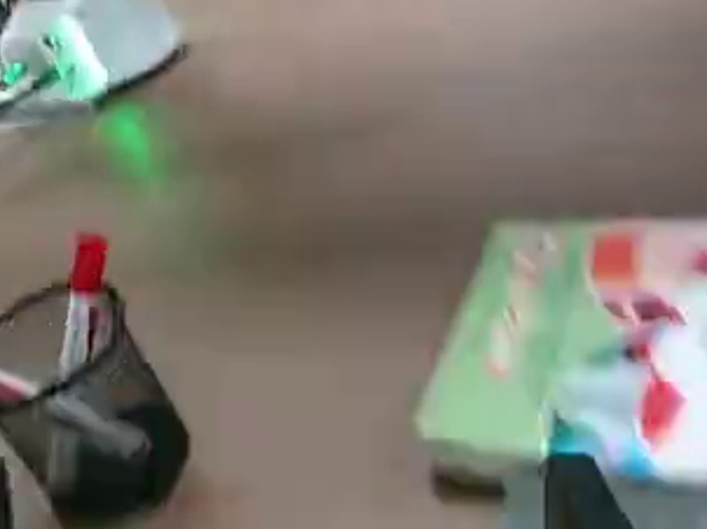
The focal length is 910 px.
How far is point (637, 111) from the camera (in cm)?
60.2
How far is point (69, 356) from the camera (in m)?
0.439
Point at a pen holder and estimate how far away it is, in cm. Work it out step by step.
Position in the image: (115, 427)
Endpoints: (26, 299), (130, 511)
Span in pixels = √((130 - 26)² + (511 - 299)²) = 236 px
Real span ≈ 12.3 cm
Depth = focal length × real span / span in pixels = 910 × 12.3 / 236 = 47.4 cm
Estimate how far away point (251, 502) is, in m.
0.445
